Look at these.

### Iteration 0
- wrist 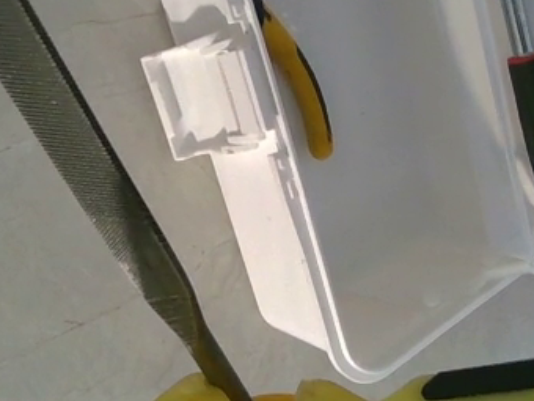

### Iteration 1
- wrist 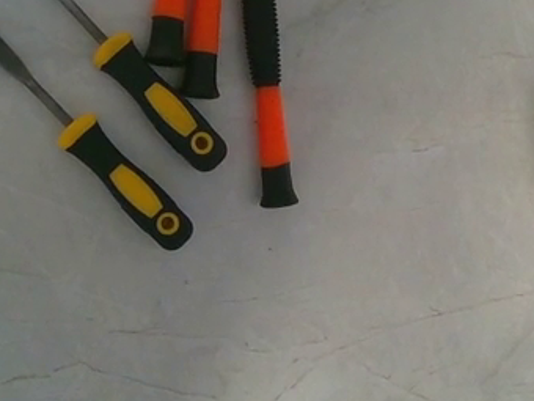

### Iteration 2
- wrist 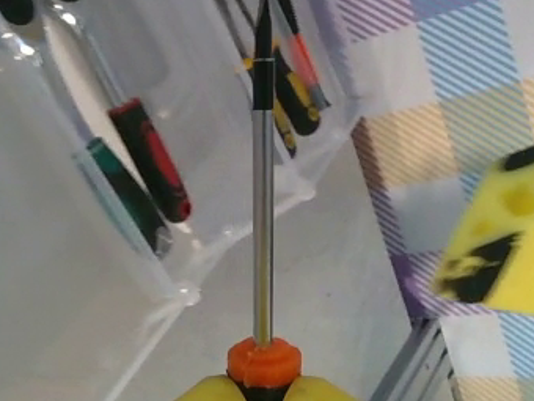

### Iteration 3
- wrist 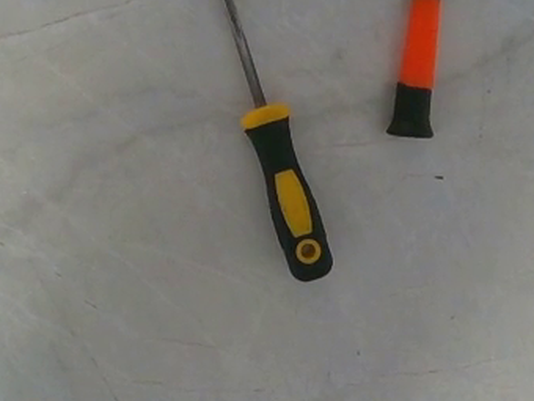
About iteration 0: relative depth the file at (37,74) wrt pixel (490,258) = -9.0 inches.
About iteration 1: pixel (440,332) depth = 11.8 inches.
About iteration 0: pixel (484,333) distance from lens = 16.4 inches.
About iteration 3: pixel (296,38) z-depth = 8.4 inches.
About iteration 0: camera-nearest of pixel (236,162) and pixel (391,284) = Pixel (236,162).
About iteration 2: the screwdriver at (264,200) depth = 3.8 inches.
